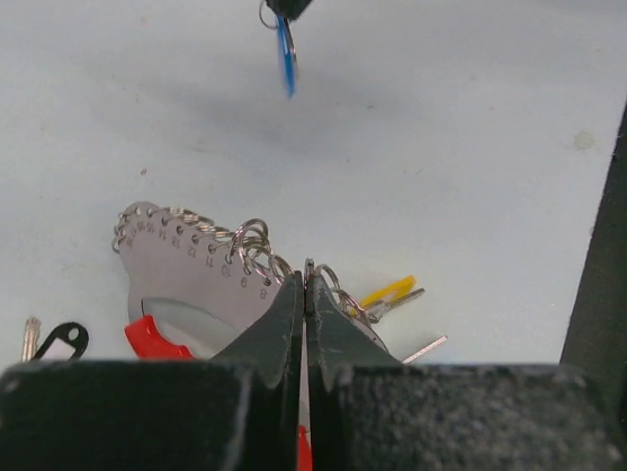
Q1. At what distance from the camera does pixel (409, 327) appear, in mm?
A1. About 216 millimetres

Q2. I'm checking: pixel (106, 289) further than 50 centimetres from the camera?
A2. No

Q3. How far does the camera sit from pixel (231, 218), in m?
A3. About 0.250 metres

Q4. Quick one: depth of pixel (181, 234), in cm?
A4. About 19.4 centimetres

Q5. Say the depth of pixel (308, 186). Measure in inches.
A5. About 9.9 inches

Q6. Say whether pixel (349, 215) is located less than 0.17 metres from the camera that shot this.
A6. No

